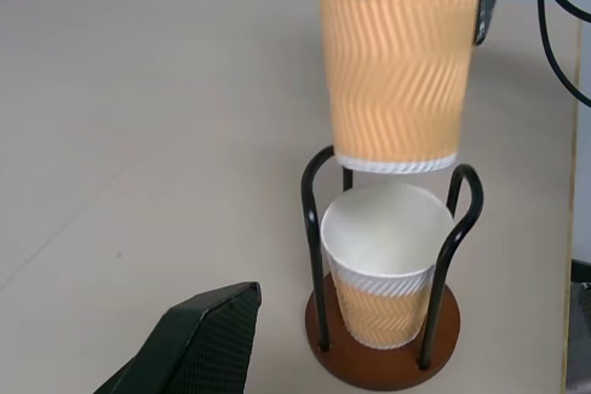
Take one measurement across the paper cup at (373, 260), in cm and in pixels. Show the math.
Actual size: about 5.8 cm
Edges: (323, 245), (432, 278)
Size in the image = sqrt((432 - 323)^2 + (278 - 245)^2) = 114 px
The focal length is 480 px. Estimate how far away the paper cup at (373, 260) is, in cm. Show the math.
Distance = focal length * actual size / size in the image = 480 * 5.8 / 114 = 24.4 cm
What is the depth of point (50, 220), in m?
0.392
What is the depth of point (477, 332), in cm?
32.6
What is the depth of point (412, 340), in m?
0.312
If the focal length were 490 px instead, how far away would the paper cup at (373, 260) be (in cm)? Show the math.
Distance = focal length * actual size / size in the image = 490 * 5.8 / 114 = 24.9 cm
